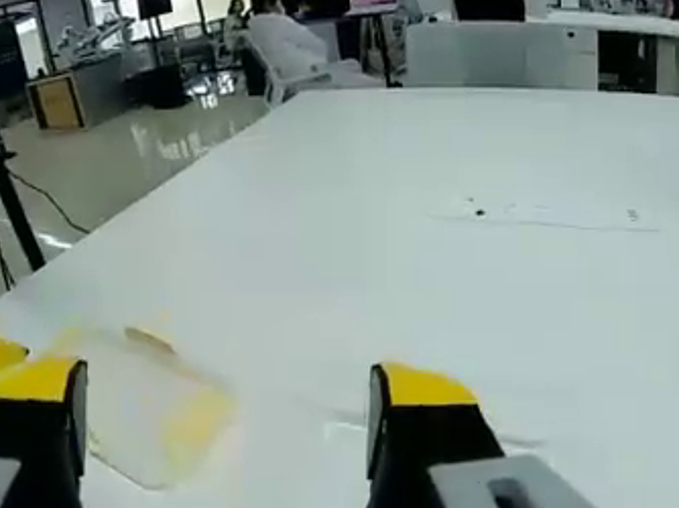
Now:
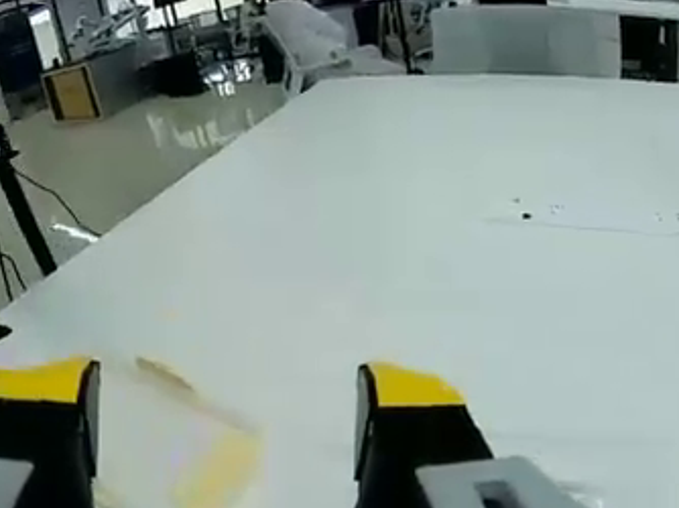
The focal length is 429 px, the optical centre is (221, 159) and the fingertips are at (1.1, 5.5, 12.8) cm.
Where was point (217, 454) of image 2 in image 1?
[198, 410]
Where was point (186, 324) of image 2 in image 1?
[170, 302]
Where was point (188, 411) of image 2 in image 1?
[173, 376]
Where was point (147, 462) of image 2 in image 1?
[135, 418]
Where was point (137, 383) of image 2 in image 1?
[125, 352]
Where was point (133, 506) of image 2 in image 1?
[122, 458]
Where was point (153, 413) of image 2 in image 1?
[140, 379]
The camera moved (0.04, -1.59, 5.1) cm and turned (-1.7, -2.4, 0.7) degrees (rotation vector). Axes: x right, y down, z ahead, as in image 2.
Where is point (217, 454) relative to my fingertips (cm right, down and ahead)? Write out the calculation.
Same point in image 1: (198, 410)
Lens distortion: too large to triangulate
Estimated depth ≈ 23.1 cm
Right of the camera ≈ -0.3 cm
Down from the camera ≈ 19.3 cm
Offset = (right, down, depth) - fingertips = (-0.3, 19.3, 23.1) - (1.1, 5.5, 12.8) = (-1.4, 13.8, 10.3) cm
Would the fingertips close on that exact spot? no
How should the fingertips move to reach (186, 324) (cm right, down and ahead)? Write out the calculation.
Same point in image 1: (170, 302)
Lens distortion: small
Corrected for the turn = (170, 302) rotated by (1.7, 2.4, -0.7) degrees = (190, 288)
Shift in y = 288 - 324 = -36 px
Pixels from centre = 288 - 159 = 129 px
Depth = (focal length × move down - pixels from centre × move ahead) / shift = (429 × (-1.59) - 129 × 5.1) / (-36) = (-682.11 - 657.9) / (-36) = -1340.01 / (-36) = 37.2 cm
Right of the camera ≈ -3.3 cm
Down from the camera ≈ 15.2 cm
Offset = (right, down, depth) - fingertips = (-3.3, 15.2, 37.2) - (1.1, 5.5, 12.8) = (-4.4, 9.7, 24.4) cm
Would the fingertips close on that exact spot? no
